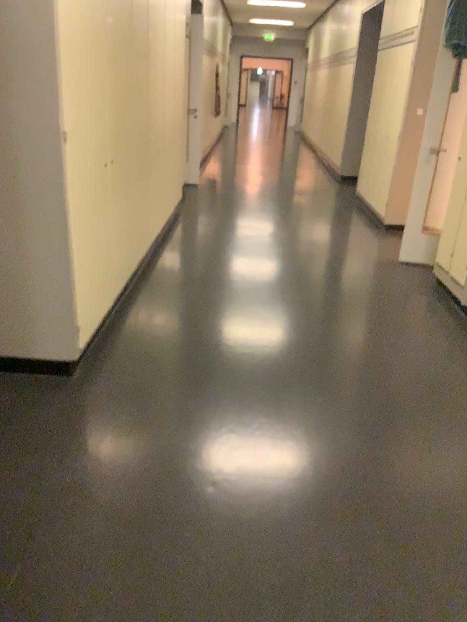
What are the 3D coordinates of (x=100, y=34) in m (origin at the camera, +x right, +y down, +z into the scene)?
(-0.63, -1.29, 2.49)

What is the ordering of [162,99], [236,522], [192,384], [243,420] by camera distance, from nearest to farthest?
[236,522]
[243,420]
[192,384]
[162,99]

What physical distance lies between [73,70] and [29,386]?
1.44 metres

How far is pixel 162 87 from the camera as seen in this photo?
437 centimetres

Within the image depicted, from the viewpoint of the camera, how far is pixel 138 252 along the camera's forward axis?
13.2ft

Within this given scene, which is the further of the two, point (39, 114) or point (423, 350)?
point (423, 350)

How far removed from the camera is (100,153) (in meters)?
2.62

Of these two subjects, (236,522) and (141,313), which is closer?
(236,522)

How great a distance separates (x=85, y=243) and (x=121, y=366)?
663 mm

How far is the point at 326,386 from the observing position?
8.66ft

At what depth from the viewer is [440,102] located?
414 centimetres

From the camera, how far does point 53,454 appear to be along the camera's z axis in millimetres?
2055

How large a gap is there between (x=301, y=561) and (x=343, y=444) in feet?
2.15

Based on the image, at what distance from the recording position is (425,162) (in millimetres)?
4344

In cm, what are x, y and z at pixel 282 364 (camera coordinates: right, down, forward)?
(27, 32, 282)

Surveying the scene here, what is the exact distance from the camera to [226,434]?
2230 millimetres

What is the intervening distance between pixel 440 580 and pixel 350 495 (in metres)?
0.41

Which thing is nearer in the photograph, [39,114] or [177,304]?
[39,114]

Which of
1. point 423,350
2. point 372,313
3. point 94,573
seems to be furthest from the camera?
point 372,313

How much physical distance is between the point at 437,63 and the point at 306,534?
3845 mm

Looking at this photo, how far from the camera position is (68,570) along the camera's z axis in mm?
1570

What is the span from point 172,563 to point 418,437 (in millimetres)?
1233

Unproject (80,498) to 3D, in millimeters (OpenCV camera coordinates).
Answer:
(-539, 687, 1850)
